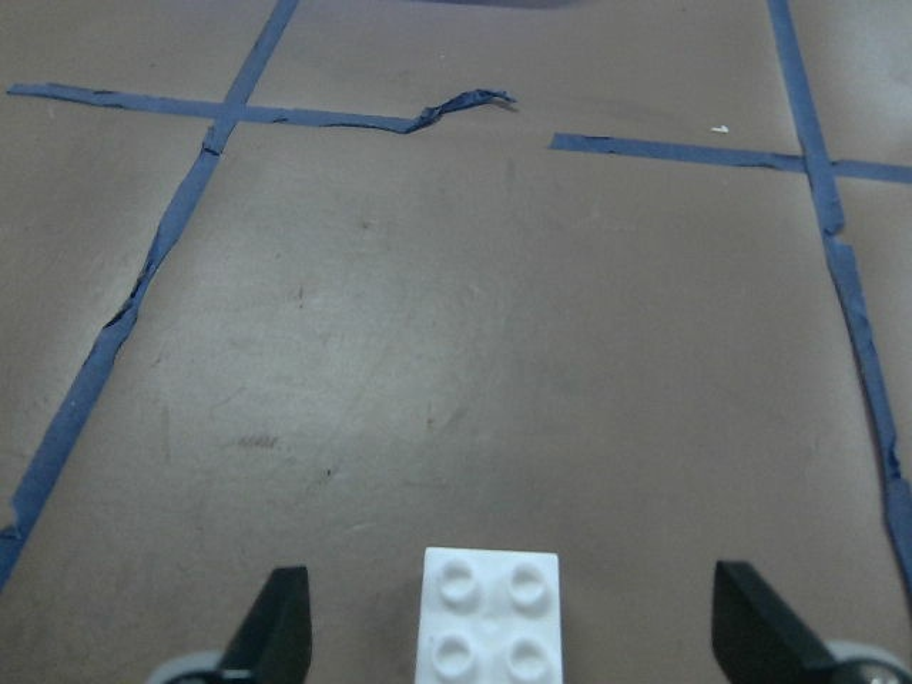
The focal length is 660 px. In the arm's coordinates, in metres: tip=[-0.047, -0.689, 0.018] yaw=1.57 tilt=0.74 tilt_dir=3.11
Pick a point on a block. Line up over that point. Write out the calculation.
Block: at (489, 636)
Where the gripper would land: (507, 580)
Gap right in the image ≈ -0.005 m
Gap up in the image ≈ -0.015 m
Image right, in the arm's axes = (cos(yaw), sin(yaw)) = (cos(1.57), sin(1.57)) = (0.001, 1.000)
Image up, in the arm's axes = (-sin(yaw), cos(yaw)) = (-1.000, 0.001)
Move = gap right × image right + gap up × image up = -0.005 × (0.001, 1.000) + (-0.015) × (-1.000, 0.001) = (0.015, -0.005) m
Goal = tip + move = (-0.047, -0.689) + (0.015, -0.005) = (-0.032, -0.694) m
Distance to move = √(0.015² + (-0.005)²) = 0.016 m
Already lined up (within 0.02 m)? 0.016 < 0.02, so yes
